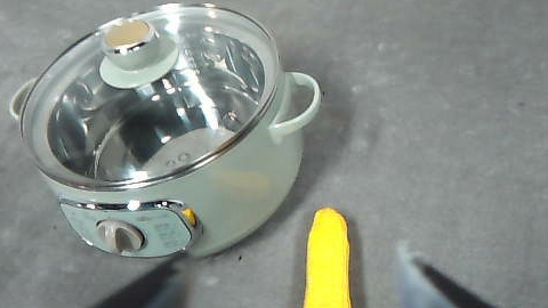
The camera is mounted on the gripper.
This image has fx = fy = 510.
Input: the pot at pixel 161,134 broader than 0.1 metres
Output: yes
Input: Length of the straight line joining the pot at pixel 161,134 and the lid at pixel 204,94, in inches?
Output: 2.8 inches
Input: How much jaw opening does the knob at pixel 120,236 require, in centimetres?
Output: 3.7 centimetres
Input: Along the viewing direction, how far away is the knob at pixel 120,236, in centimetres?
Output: 42.6 centimetres
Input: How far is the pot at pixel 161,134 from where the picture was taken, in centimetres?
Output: 58.3 centimetres
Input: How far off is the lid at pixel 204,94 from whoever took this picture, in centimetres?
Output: 56.0 centimetres
